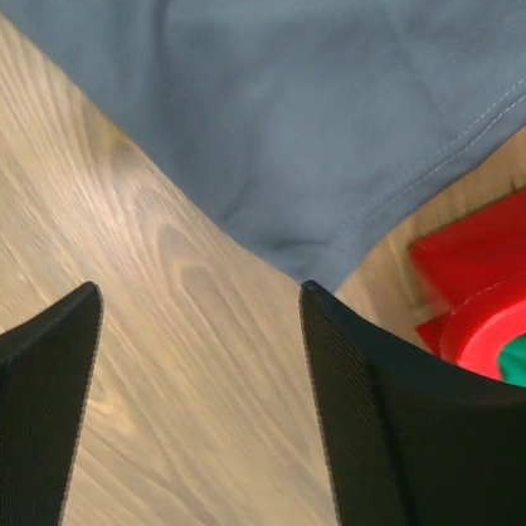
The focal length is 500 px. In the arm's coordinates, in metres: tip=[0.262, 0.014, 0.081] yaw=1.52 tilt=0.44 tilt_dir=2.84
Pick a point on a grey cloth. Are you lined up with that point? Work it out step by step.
Grey cloth: at (312, 73)
Going straight down, the gripper lands at: (183, 203)
Error right in the image ≈ 0.052 m
Error up in the image ≈ 0.053 m
Image right, in the arm's axes = (cos(yaw), sin(yaw)) = (cos(1.52), sin(1.52)) = (0.051, 0.999)
Image up, in the arm's axes = (-sin(yaw), cos(yaw)) = (-0.999, 0.051)
Move = error right × image right + error up × image up = 0.052 × (0.051, 0.999) + 0.053 × (-0.999, 0.051) = (-0.050, 0.055) m
Goal = tip + move = (0.262, 0.014) + (-0.050, 0.055) = (0.212, 0.069) m
Distance to move = √((-0.050)² + 0.055²) = 0.074 m
Lined up (within 0.02 m)? 0.074 ≥ 0.02, so no
